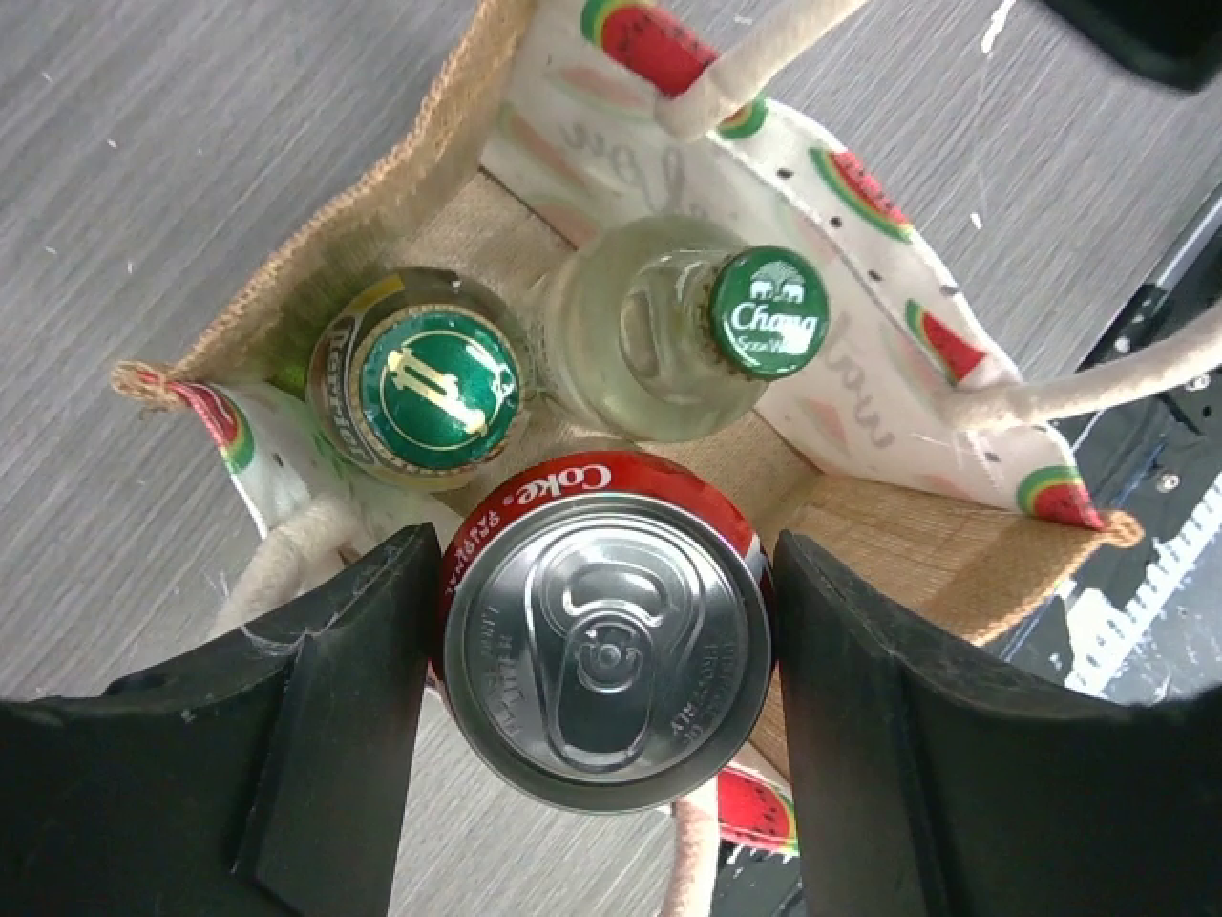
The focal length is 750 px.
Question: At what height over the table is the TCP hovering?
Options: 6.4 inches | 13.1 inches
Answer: 6.4 inches

